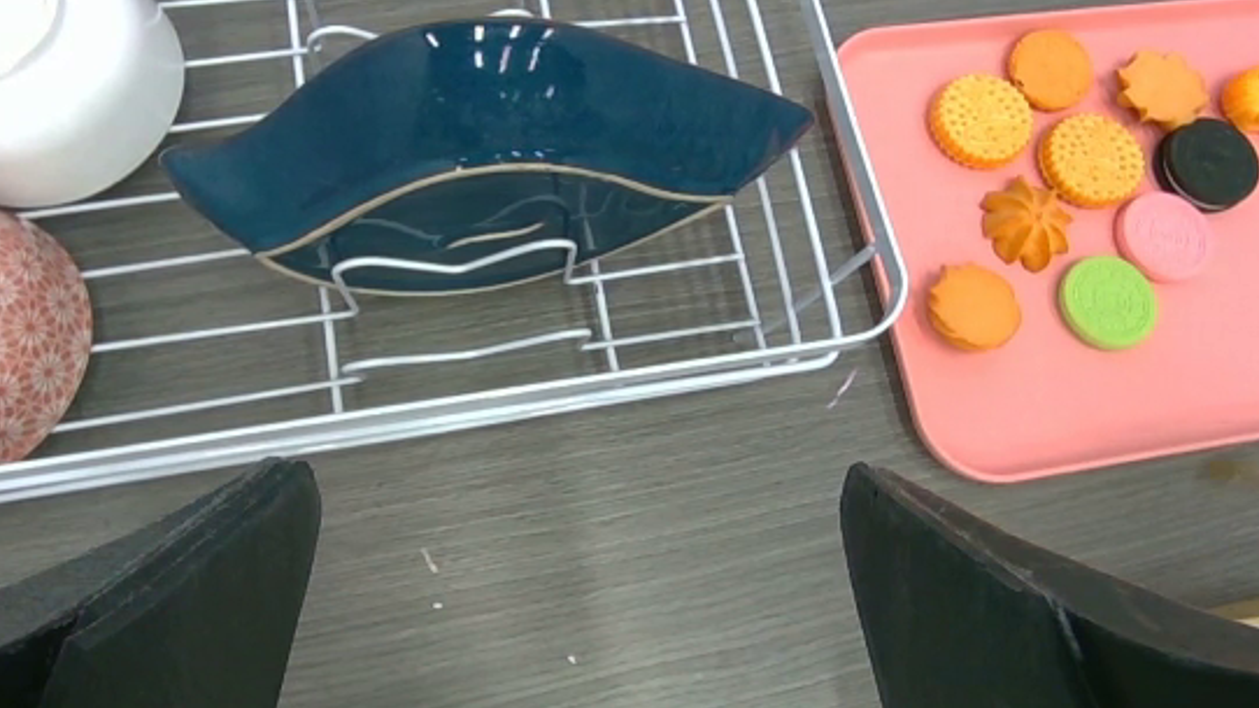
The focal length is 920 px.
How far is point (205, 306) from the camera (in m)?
0.370
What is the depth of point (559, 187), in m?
0.281
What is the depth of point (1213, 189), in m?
0.422
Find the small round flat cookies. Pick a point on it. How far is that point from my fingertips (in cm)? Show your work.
Where the fingertips would meet: pixel (577, 485), depth ≈ 14.9 cm
Small round flat cookies: pixel (1108, 159), depth ≈ 42.1 cm
Ahead = object depth − fingertip depth = 42.1 − 14.9 = 27.2 cm
Right of the fingertips ≈ 24.1 cm
Down from the fingertips ≈ -11.7 cm
Straight-line distance = √(ahead² + right² + down²) = √(27.2² + 24.1² + (-11.7)²) = 38.2 cm
